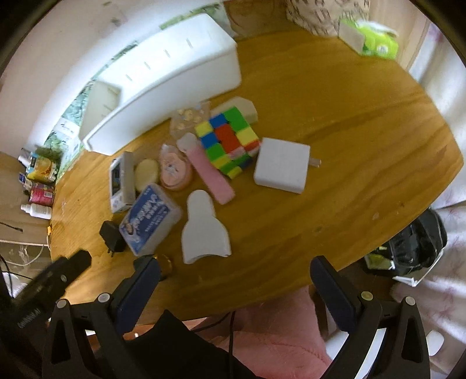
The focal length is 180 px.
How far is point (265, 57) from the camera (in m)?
0.255
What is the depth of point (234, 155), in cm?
18.7
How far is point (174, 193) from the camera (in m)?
0.254
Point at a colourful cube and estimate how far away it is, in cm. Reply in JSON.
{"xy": [227, 137], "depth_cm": 18.6}
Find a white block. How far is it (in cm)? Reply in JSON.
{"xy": [282, 165], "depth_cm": 19.4}
